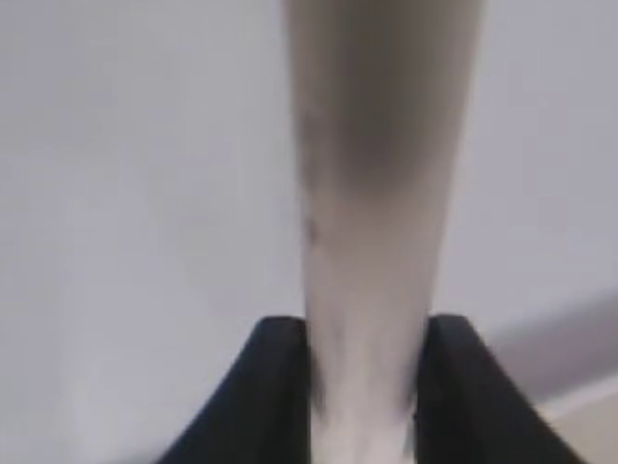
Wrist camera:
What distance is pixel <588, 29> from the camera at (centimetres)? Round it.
Somewhere near 18 cm.
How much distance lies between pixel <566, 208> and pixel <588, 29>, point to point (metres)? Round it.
The distance is about 0.04 m.
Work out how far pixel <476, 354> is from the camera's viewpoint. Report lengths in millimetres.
Its depth is about 105 mm.
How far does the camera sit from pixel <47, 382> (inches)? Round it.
Close to 7 in.
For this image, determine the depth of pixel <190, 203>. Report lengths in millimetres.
That's 166 mm.
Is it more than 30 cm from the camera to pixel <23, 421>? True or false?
False
